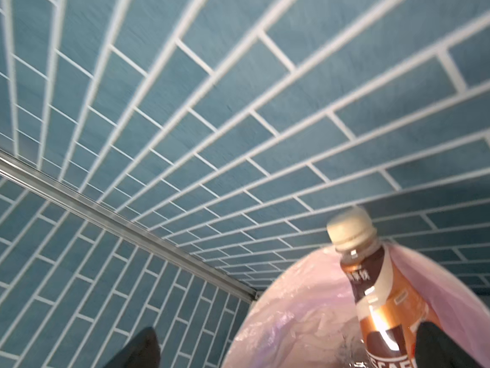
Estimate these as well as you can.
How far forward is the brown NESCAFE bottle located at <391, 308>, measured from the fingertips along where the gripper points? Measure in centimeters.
Roughly 6.6 centimeters ahead of the tips.
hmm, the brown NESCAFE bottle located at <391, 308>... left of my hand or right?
Confirmed: right.
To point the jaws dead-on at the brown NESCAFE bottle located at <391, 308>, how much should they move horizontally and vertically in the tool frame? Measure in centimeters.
Shift 7.0 centimeters right and 6.6 centimeters down.
